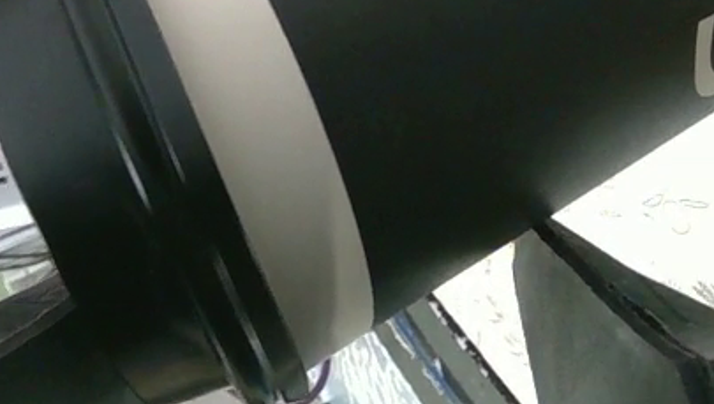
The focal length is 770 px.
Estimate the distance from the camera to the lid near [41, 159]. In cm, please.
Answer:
8.1
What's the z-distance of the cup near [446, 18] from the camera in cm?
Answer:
9.2
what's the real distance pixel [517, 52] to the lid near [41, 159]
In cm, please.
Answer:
5.8
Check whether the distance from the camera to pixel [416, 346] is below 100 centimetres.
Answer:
Yes
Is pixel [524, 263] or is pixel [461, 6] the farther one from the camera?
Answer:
pixel [524, 263]
